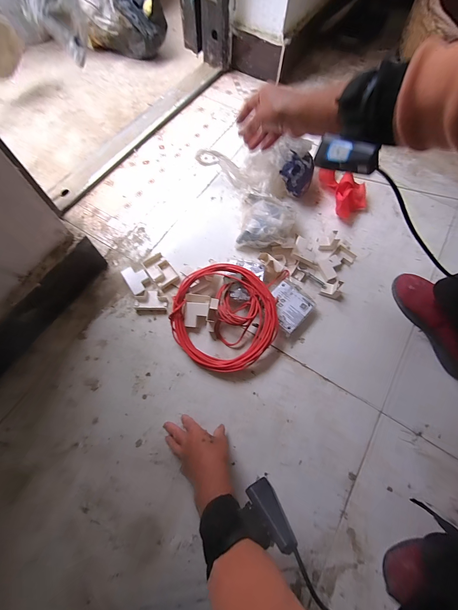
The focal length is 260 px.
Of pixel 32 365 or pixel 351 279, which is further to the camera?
pixel 351 279

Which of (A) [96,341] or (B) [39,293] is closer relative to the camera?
(B) [39,293]

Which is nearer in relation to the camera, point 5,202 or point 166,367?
point 5,202

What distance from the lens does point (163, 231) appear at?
61.3 cm

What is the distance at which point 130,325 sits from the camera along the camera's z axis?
534 mm

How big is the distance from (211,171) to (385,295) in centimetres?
52.8

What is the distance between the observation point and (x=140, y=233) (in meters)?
0.609

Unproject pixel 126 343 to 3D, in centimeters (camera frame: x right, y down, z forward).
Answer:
(-20.6, 7.7, 51.8)

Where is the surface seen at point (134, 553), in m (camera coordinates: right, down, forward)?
(-0.147, 0.389, 0.401)

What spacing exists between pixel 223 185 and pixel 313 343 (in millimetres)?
453

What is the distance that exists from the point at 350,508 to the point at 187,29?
1.309 metres

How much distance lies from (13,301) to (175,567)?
495mm

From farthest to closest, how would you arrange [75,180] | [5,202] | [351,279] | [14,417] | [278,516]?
[75,180], [351,279], [14,417], [5,202], [278,516]

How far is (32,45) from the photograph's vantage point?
38.63 inches

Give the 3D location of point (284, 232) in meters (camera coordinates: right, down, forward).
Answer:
(0.121, -0.160, 0.564)

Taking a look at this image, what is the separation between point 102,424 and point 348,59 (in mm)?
1305

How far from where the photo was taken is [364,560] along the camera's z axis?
1.322 feet

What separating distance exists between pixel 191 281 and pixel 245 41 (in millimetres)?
781

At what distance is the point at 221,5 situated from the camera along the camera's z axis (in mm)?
694

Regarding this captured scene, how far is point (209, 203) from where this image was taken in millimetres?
650

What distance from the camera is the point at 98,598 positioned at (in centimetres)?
37.2

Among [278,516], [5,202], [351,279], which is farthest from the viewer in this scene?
[351,279]

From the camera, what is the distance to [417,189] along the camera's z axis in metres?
0.683
